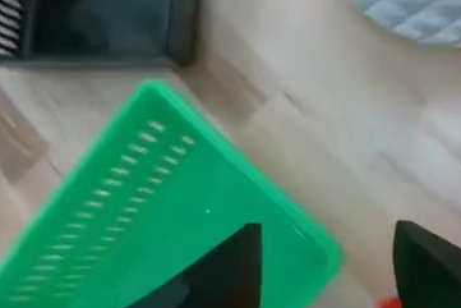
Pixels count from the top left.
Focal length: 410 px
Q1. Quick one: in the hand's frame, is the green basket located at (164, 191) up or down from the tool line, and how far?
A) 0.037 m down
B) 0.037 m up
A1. A

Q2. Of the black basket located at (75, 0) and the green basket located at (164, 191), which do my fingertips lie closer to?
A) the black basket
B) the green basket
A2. B

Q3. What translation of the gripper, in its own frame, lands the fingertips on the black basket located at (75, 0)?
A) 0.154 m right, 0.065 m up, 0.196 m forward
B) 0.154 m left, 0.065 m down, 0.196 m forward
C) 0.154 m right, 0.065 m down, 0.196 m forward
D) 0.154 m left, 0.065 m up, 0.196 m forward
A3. D

